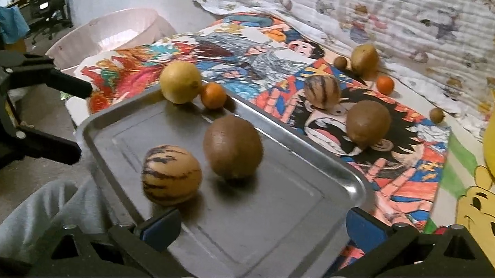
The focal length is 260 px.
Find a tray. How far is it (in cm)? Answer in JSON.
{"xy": [278, 225], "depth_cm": 21.6}
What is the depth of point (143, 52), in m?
0.413
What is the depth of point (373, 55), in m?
0.411
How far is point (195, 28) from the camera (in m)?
0.826
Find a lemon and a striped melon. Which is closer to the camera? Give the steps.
Lemon: pixel (179, 78), depth ≈ 29.4 cm
Striped melon: pixel (172, 174), depth ≈ 18.7 cm
Depths: 18.7 < 29.4
Answer: striped melon
